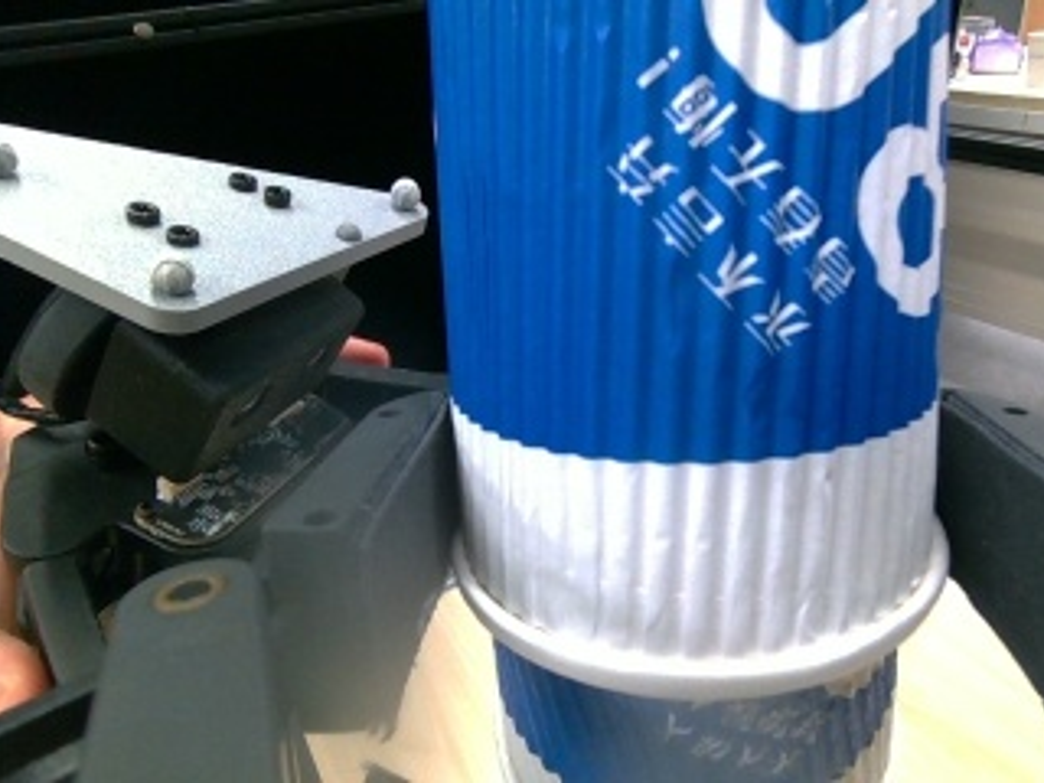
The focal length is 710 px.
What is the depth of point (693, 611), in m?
0.070
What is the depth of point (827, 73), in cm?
6.0
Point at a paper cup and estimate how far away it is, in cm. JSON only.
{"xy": [693, 154], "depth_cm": 6.0}
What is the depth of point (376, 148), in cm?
115.7
